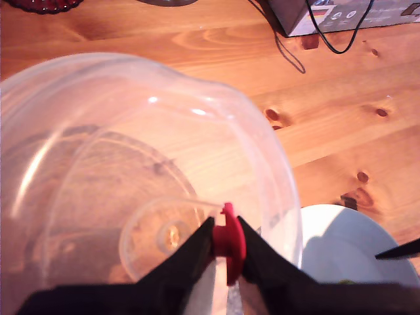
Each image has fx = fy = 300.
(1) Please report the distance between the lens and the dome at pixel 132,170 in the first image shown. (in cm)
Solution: From where the picture was taken, the dome at pixel 132,170 in the first image shown is about 26.0 cm away.
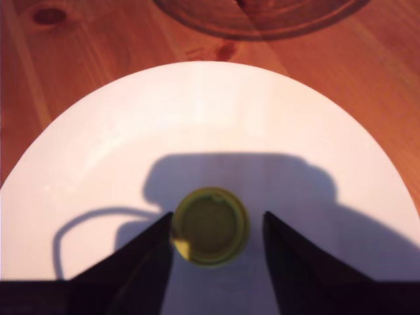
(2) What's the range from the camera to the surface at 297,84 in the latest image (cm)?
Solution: Looking through the camera, the surface at 297,84 in the latest image is about 15.2 cm away.
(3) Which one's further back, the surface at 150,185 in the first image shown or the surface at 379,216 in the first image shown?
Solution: Measured from the camera, the farther of the surface at 150,185 in the first image shown and the surface at 379,216 in the first image shown is the surface at 379,216 in the first image shown.
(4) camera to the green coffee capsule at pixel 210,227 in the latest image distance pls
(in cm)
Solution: The green coffee capsule at pixel 210,227 in the latest image appears at a camera distance of 11.6 cm.
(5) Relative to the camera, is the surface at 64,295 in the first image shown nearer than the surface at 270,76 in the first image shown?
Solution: yes
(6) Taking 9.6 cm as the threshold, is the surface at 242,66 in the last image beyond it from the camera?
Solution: yes
